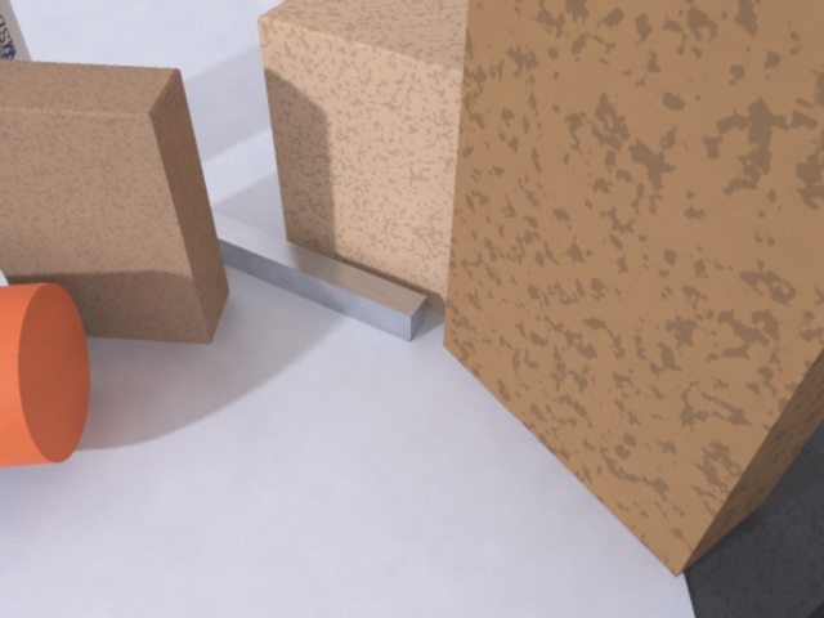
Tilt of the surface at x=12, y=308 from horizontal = 2 degrees
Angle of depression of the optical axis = 46 degrees
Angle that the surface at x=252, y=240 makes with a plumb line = 90 degrees
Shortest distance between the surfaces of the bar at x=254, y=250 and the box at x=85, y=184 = 1 centimetre
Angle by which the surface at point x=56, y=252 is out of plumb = 0 degrees
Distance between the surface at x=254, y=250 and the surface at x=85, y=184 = 7 centimetres
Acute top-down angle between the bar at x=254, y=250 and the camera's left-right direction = 29 degrees
